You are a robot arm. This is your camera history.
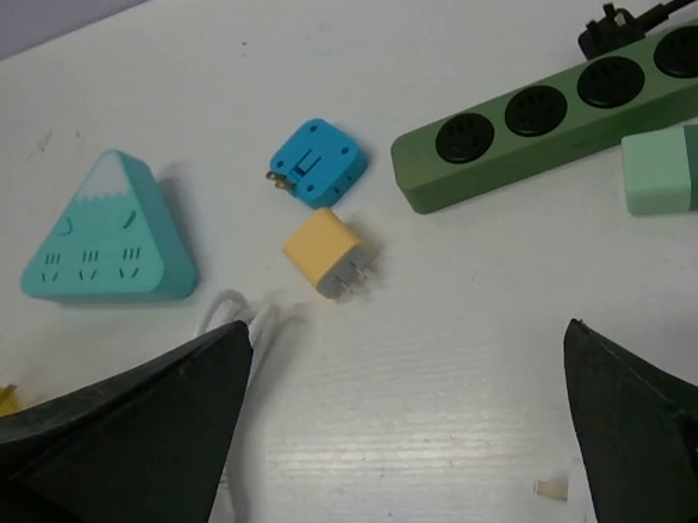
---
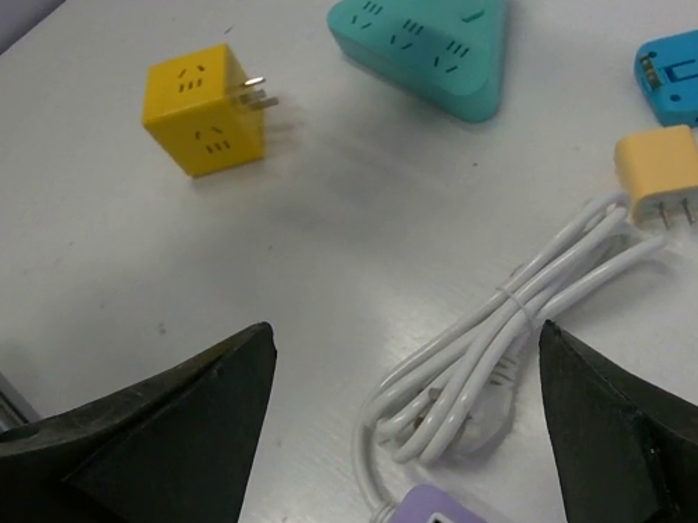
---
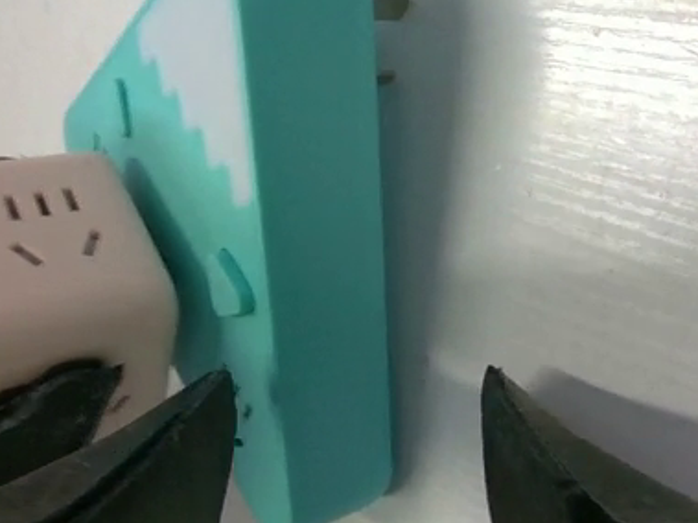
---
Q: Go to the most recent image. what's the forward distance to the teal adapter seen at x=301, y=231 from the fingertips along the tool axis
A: ~0.7 inches
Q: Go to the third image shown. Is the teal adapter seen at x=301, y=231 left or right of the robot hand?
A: Left
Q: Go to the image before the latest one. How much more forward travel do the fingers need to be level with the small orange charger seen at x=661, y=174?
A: ~5.8 inches
